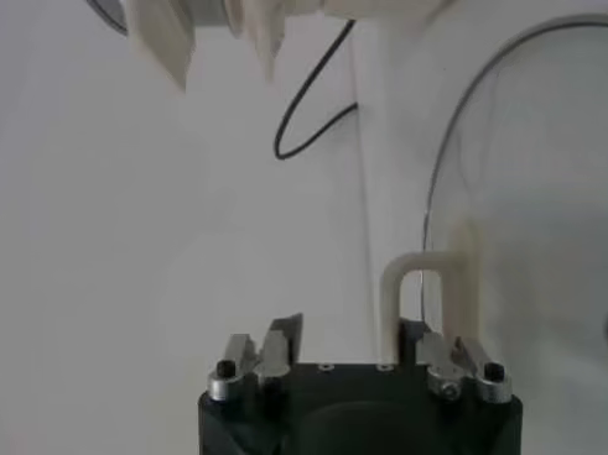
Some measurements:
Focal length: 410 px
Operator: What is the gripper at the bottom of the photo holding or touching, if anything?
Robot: Apparently a pale, curved handle
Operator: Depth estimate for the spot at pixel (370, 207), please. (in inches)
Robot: 20.7 in
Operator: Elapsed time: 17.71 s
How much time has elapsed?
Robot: 17.71 s
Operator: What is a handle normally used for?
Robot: A handle is used for gripping something so it can be pulled, opened or carried.
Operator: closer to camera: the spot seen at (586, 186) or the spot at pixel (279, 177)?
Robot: The spot seen at (586, 186)
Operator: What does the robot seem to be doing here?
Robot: Reaching for a handle
